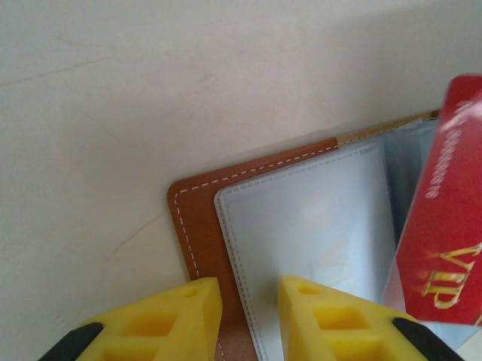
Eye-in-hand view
Query: Seen from my wrist camera, is the open wallet at [198, 218] above or below my line, and how far?
Result: 0.023m up
